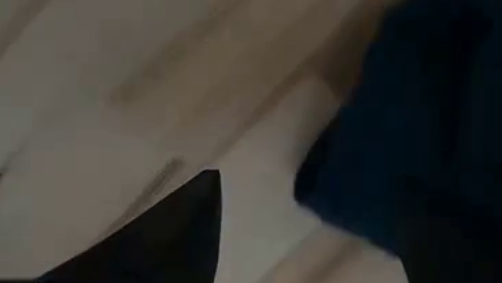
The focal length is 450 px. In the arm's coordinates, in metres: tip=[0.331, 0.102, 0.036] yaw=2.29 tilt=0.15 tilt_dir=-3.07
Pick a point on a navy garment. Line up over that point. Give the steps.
Navy garment: pixel (449, 169)
Going straight down, the gripper lands at: (298, 148)
Offset right in the picture ≈ 0.046 m
Offset up in the picture ≈ -0.004 m
Picture right, in the arm's axes = (cos(yaw), sin(yaw)) = (cos(2.29), sin(2.29)) = (-0.659, 0.752)
Picture up, in the arm's axes = (-sin(yaw), cos(yaw)) = (-0.752, -0.659)
Move = offset right × picture right + offset up × picture up = 0.046 × (-0.659, 0.752) + (-0.004) × (-0.752, -0.659) = (-0.027, 0.037) m
New position = tip + move = (0.331, 0.102) + (-0.027, 0.037) = (0.304, 0.139) m
Distance to move = √((-0.027)² + 0.037²) = 0.046 m
Lined up before moving (within 0.02 m)? 0.046 ≥ 0.02, so no
